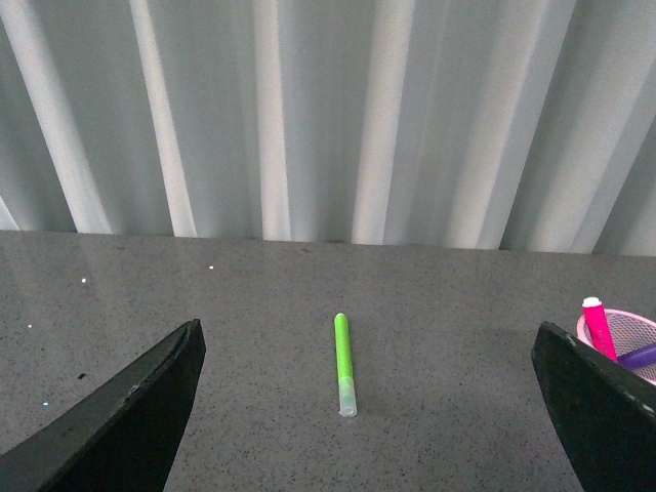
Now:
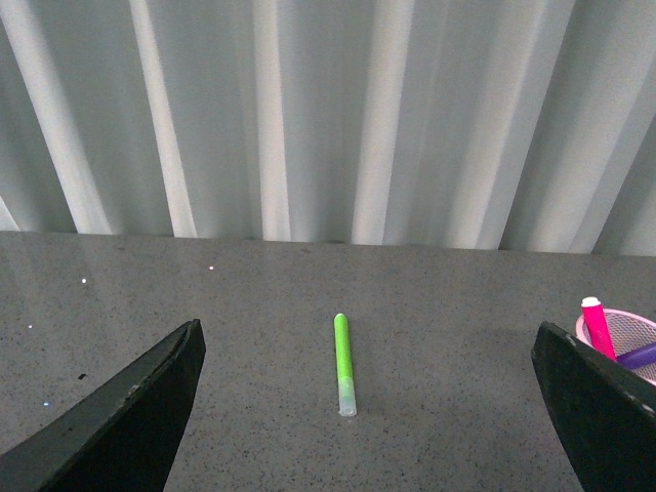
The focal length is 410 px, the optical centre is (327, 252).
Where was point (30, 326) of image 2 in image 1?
[29, 325]
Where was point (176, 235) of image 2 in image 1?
[176, 234]
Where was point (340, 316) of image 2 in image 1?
[341, 315]
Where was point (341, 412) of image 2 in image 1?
[342, 412]
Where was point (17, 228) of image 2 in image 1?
[17, 227]
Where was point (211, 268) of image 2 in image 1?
[211, 267]
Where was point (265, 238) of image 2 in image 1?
[265, 237]
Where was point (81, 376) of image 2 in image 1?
[81, 376]
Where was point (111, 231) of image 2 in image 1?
[110, 230]
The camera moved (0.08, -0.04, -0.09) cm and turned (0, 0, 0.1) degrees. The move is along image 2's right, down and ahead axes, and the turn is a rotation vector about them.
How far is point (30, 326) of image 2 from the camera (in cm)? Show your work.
Same point in image 1: (29, 325)
Lens distortion: small
With the camera's turn undone = (29, 325) rotated by (0, 0, -0.1) degrees = (29, 326)
Disparity in x = 29 − 30 = -1 px, too small to triangulate
Estimated depth ≈ 48.0 cm
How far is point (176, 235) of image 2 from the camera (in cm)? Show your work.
Same point in image 1: (176, 234)
Lens distortion: small
With the camera's turn undone = (176, 234) rotated by (0, 0, -0.1) degrees = (176, 234)
Disparity in y = 234 − 235 = -1 px, too small to triangulate
Estimated depth ≈ 67.6 cm
